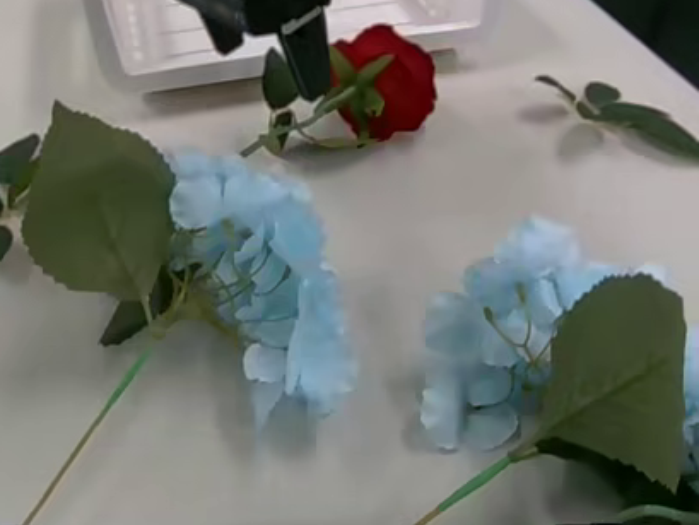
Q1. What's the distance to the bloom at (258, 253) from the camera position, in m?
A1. 0.363

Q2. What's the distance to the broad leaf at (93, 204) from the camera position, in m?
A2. 0.343

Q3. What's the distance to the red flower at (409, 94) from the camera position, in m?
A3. 0.523

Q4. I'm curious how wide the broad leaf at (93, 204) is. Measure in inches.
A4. 2.9

